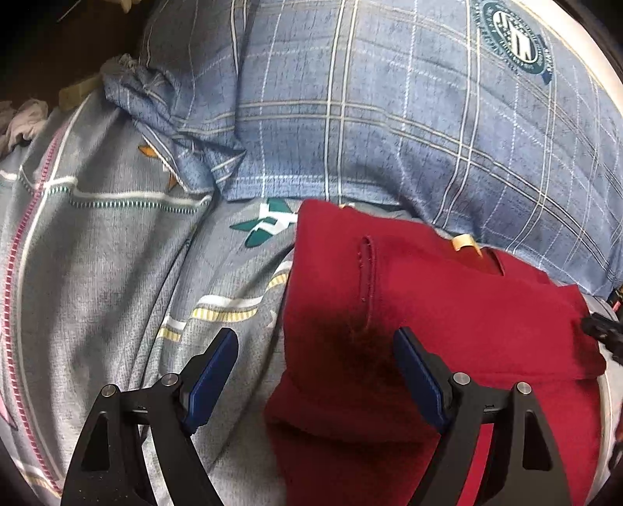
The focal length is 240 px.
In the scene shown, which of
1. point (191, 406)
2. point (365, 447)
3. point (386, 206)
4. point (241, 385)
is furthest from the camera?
point (386, 206)

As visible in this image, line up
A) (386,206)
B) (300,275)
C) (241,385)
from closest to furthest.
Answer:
1. (241,385)
2. (300,275)
3. (386,206)

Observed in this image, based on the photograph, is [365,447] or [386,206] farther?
[386,206]

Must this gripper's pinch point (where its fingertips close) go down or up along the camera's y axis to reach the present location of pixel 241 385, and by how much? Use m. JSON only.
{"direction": "down", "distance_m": 0.033}

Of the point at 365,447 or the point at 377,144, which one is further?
the point at 377,144

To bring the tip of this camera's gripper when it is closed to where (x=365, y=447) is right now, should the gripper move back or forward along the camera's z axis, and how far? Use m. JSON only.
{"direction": "back", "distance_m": 0.030}

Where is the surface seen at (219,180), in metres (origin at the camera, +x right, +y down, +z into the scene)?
(-0.104, -0.092, 0.241)

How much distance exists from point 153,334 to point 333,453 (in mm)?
130

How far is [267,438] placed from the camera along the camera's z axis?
0.103m

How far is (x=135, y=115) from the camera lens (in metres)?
0.162

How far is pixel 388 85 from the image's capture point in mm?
190

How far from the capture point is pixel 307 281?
0.152 meters

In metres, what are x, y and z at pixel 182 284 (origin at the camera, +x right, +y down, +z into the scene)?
(-0.101, 0.015, 0.166)

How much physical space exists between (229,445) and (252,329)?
7.3 cm

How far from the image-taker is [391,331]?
0.131 m

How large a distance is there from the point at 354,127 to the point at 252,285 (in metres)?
0.180

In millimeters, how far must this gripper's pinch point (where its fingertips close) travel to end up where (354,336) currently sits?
24

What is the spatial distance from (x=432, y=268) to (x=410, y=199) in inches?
4.59

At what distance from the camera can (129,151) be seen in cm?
16.1

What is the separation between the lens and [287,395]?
0.118 metres

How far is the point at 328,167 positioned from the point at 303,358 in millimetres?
196

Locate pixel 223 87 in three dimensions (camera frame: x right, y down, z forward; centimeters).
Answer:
(-9.2, -18.1, 18.5)

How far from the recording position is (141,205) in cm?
16.0

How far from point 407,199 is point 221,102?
22.8 cm

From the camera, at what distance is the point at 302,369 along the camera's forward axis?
0.415 feet

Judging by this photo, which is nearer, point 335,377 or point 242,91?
point 335,377

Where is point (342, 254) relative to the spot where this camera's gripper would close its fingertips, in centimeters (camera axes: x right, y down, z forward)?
(1.9, -4.2, 2.9)
